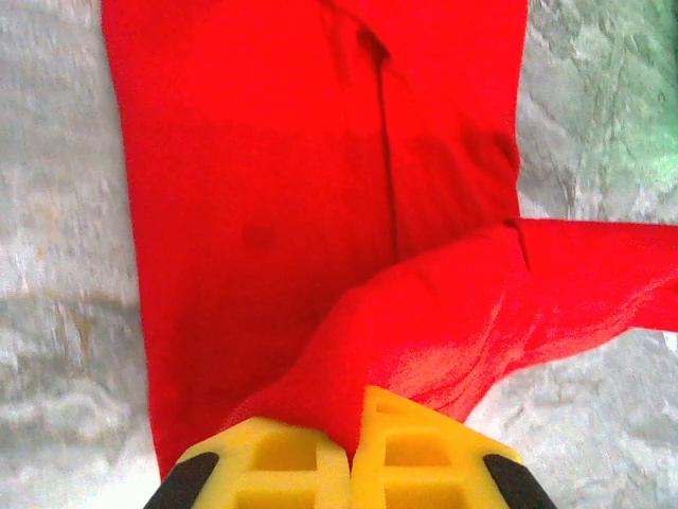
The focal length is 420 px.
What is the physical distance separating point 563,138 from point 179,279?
29.0 cm

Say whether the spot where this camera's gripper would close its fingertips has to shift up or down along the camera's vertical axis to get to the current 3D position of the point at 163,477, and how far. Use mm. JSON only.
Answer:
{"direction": "down", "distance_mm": 58}

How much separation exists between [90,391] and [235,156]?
0.372 ft

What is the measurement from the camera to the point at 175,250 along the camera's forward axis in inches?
6.88

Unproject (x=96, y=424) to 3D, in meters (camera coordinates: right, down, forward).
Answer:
(-0.097, 0.067, 0.162)

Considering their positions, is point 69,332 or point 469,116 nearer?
point 69,332

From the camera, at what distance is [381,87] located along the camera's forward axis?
0.229 metres

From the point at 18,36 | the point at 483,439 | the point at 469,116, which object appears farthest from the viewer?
the point at 469,116

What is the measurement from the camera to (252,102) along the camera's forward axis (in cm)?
19.1

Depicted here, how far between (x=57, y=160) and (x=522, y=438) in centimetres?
32.0

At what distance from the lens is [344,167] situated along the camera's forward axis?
0.218m

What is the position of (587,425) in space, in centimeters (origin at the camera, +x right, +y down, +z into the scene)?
(19.8, 13.9, 33.5)

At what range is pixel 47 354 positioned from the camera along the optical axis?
154 millimetres

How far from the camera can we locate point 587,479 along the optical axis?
1.104 feet

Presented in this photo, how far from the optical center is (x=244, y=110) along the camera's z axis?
189 mm

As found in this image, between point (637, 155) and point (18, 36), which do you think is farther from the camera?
point (637, 155)

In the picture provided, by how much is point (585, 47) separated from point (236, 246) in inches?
12.58

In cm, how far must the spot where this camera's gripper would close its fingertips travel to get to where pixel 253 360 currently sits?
10.6

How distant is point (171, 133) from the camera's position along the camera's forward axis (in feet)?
0.564

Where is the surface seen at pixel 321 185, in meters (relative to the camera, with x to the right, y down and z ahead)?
(-0.011, -0.035, 0.211)

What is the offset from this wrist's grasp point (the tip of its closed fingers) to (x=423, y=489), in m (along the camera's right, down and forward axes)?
(0.010, -0.002, -0.036)

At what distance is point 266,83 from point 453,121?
0.116m

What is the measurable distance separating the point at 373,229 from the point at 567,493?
27.4 cm

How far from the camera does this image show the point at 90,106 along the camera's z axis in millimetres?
159

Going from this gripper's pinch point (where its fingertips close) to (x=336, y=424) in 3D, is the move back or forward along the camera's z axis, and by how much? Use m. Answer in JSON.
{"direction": "back", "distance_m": 0.021}

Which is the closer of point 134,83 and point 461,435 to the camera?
point 461,435

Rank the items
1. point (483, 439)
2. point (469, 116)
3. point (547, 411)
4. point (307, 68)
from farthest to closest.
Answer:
1. point (547, 411)
2. point (469, 116)
3. point (307, 68)
4. point (483, 439)
